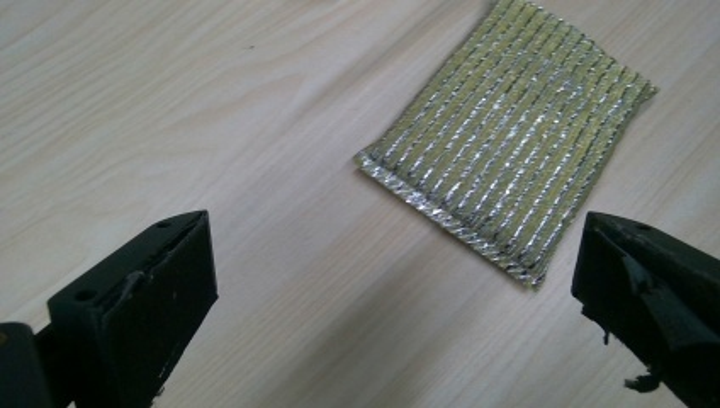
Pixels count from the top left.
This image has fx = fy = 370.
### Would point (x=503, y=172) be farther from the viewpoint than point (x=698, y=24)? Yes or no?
No

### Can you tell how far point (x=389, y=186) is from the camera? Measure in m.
0.167 m

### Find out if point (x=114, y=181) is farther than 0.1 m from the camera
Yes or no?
Yes

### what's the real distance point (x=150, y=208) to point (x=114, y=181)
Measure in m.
0.023 m

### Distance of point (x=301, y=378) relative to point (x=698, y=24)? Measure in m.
0.269 m

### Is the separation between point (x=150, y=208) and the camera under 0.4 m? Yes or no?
Yes

